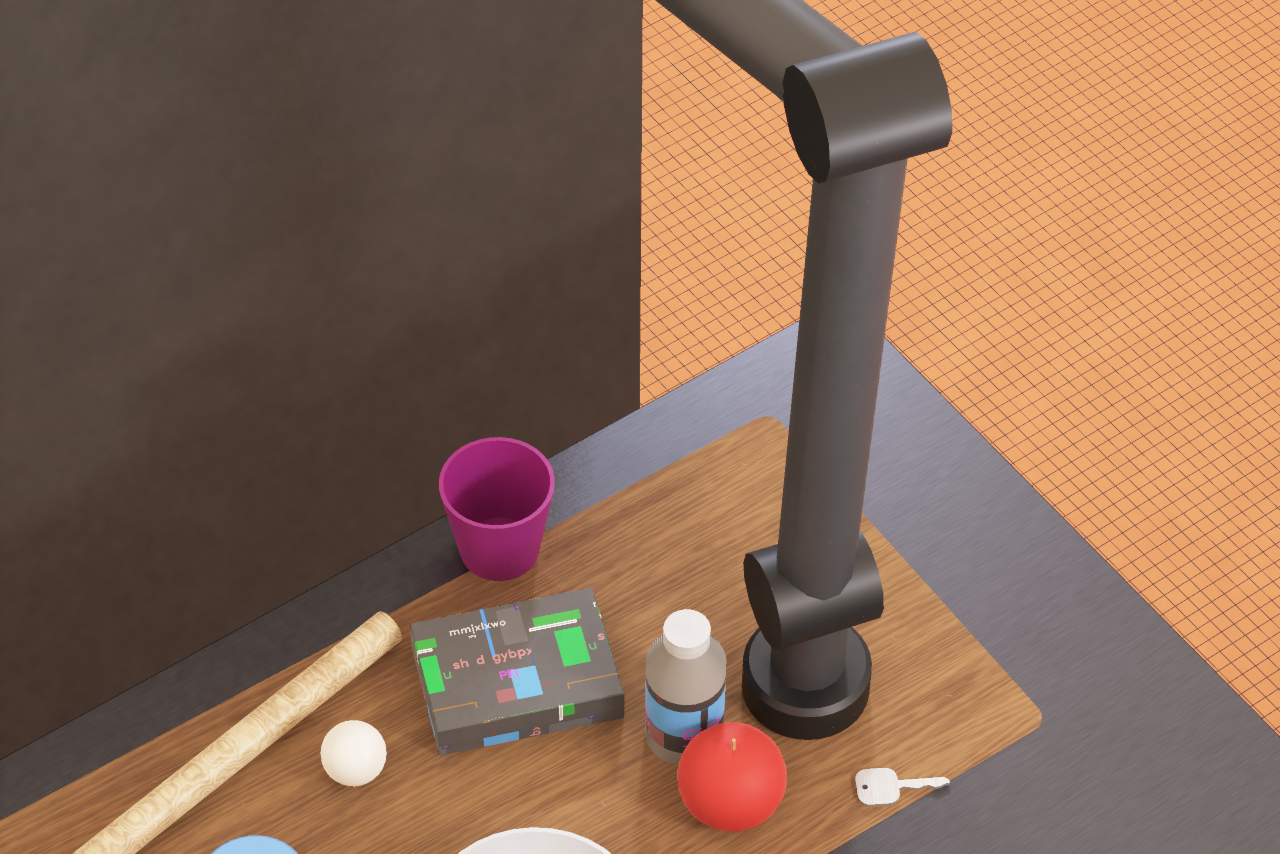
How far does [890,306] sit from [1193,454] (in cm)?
35.9

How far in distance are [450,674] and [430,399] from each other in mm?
546

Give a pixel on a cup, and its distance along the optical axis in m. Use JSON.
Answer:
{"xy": [497, 505], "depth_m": 2.366}

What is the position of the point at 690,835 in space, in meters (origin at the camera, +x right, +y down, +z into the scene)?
(0.033, 0.266, 2.217)

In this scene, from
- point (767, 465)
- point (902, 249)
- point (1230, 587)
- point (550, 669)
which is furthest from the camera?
point (902, 249)

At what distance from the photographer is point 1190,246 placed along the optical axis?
11.983 feet

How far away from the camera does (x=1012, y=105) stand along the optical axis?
378.3 cm

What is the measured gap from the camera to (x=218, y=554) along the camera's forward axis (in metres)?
2.73

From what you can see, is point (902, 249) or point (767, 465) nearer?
point (767, 465)

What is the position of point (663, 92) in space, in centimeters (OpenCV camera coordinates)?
(2.6, -37.2, 379.3)

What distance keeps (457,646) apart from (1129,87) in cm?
174.7

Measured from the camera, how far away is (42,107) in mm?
2272

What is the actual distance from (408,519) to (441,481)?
57.0cm

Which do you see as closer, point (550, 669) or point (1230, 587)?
point (550, 669)

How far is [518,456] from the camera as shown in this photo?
91.80 inches

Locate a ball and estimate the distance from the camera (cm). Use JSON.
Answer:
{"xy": [353, 753], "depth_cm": 220.9}

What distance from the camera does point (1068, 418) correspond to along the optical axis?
3.50 metres

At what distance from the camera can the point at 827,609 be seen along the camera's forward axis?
216.8cm

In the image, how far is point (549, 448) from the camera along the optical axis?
292.8 cm
